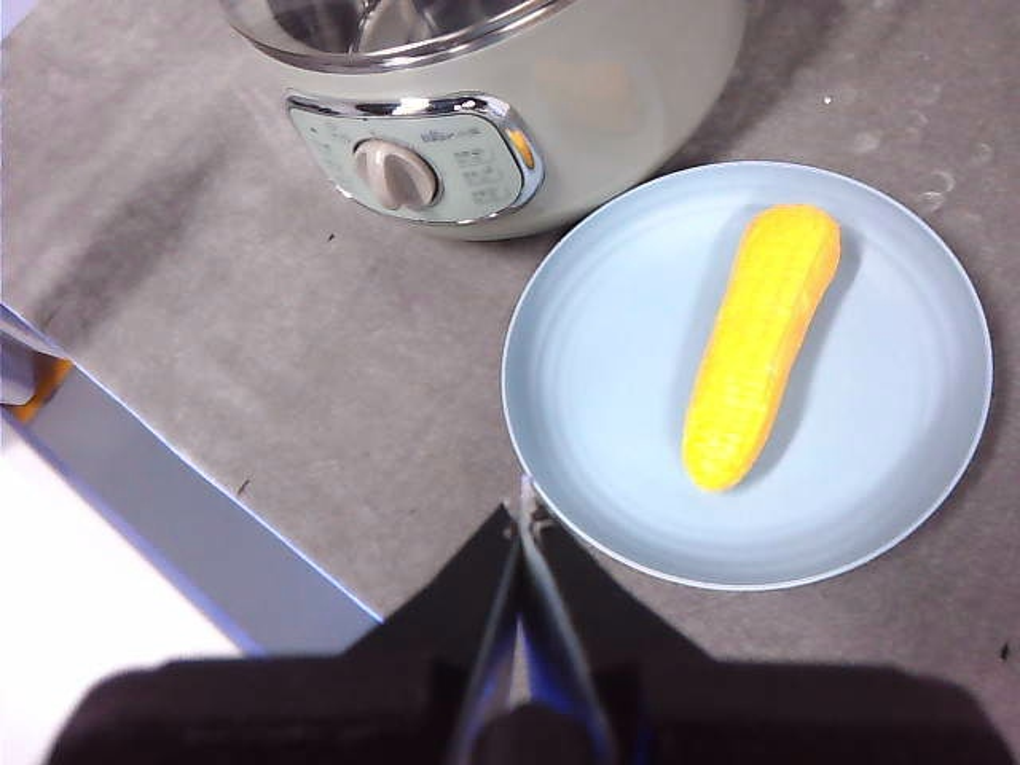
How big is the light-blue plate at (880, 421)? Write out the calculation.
Actual size ≈ 19.8 cm
Edge pixels: (502, 376), (990, 376)
Apparent size = 990 − 502 = 488 px
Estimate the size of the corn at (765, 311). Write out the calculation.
Actual size ≈ 12.8 cm
Edge pixels: (697, 483), (808, 206)
Apparent size = √((808 − 697)² + (483 − 206)²) = 298 px
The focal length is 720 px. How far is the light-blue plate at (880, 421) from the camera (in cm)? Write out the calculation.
Distance = focal length × actual size / apparent size = 720 × 19.8 / 488 = 29.2 cm
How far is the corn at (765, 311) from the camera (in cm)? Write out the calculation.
Distance = focal length × actual size / apparent size = 720 × 12.8 / 298 = 30.9 cm
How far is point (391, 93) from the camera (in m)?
0.29
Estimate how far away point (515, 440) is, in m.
0.32
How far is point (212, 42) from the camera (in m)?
0.56
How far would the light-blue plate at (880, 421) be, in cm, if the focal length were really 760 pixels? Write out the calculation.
Distance = focal length × actual size / apparent size = 760 × 19.8 / 488 = 30.8 cm
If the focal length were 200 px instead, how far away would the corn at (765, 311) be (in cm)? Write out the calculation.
Distance = focal length × actual size / apparent size = 200 × 12.8 / 298 = 8.6 cm
